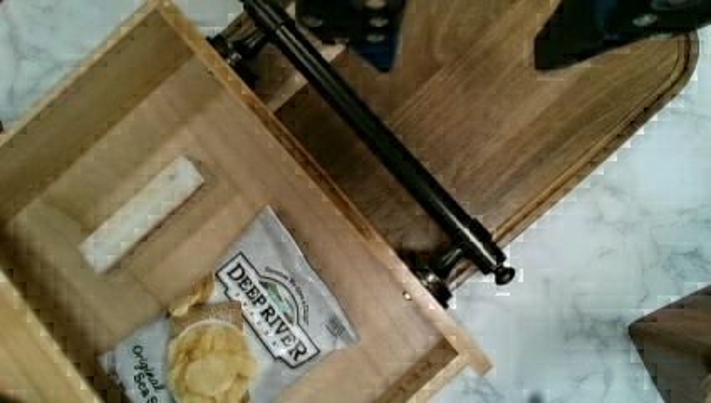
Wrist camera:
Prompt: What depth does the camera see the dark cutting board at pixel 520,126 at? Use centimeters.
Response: 43.9 centimeters

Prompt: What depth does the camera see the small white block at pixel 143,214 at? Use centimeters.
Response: 41.8 centimeters

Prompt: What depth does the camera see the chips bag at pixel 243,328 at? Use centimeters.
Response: 39.8 centimeters

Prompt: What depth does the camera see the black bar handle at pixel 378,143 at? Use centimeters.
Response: 38.0 centimeters

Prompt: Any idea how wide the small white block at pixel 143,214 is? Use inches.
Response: 1.2 inches

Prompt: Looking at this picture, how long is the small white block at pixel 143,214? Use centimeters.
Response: 11.3 centimeters

